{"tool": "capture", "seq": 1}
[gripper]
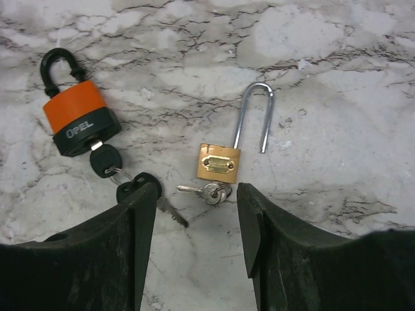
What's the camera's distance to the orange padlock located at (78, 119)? The depth is 7.0 inches.
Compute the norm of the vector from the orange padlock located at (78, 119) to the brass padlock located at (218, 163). The distance is about 4.1 inches.
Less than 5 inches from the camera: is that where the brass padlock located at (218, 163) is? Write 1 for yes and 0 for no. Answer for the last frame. 0
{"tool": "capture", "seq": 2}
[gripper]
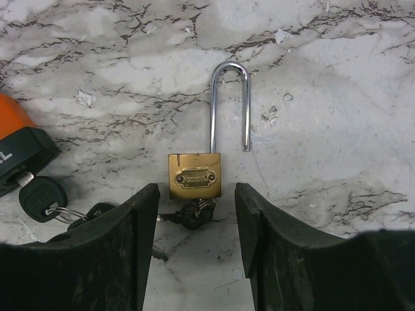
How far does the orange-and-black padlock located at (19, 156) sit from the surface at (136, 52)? Around 3.3 inches, point to point.
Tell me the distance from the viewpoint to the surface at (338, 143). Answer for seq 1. Around 7.5 inches.
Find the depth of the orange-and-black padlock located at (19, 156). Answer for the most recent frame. It's about 5.0 inches away.
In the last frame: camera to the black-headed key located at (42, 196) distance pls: Around 5.3 inches.
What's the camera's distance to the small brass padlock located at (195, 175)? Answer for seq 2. Approximately 5.9 inches.
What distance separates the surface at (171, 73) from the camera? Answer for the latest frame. I'd estimate 5.9 inches.
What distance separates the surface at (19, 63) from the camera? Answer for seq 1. That's 8.1 inches.
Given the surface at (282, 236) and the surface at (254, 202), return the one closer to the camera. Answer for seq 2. It's the surface at (282, 236).
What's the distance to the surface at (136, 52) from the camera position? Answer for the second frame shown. Its depth is about 5.9 inches.
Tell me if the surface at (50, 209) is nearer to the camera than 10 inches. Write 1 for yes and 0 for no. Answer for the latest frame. 1
